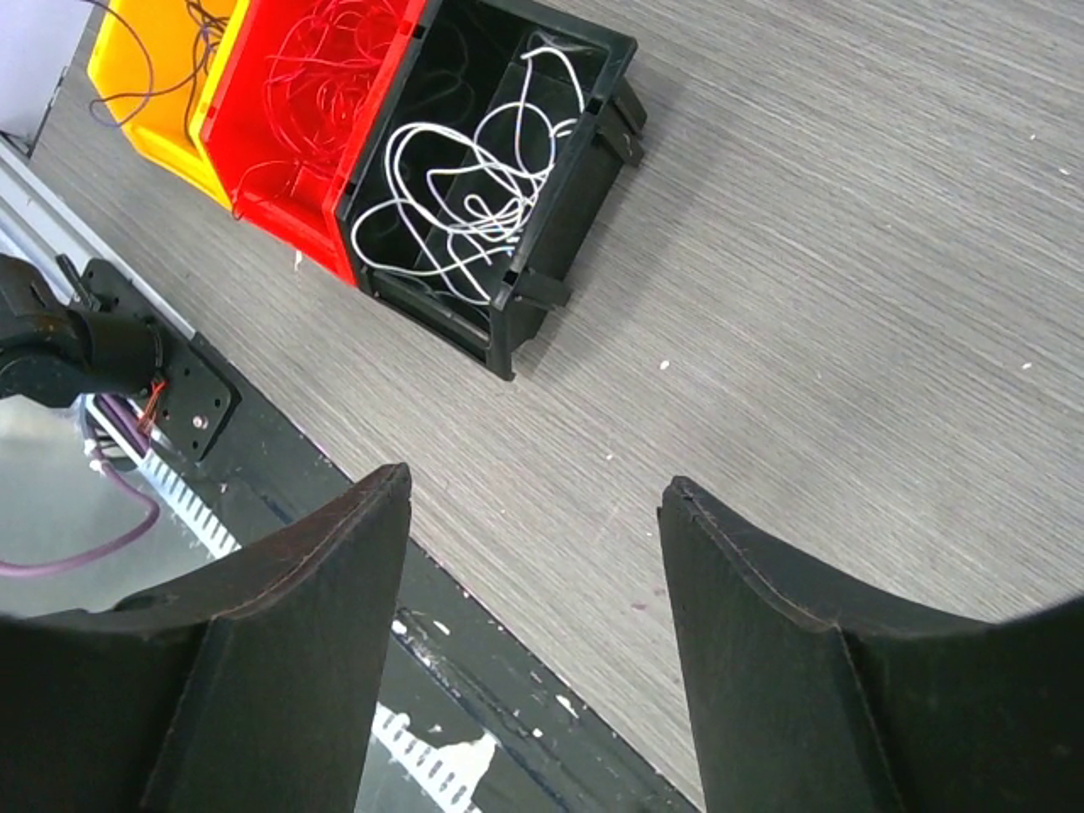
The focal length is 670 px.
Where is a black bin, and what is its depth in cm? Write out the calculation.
Location: (464, 68)
Endpoints: (379, 113), (591, 220)
Size in the image = sqrt((591 - 379)**2 + (220 - 113)**2) = 237 px
Real size ~ 12.7 cm
Distance from the camera = focal length * real size / size in the image = 670 * 12.7 / 237 = 35.9 cm
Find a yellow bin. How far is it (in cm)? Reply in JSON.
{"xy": [163, 131], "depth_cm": 48.3}
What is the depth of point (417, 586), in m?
0.44
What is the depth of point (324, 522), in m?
0.11
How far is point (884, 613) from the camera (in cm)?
7.3
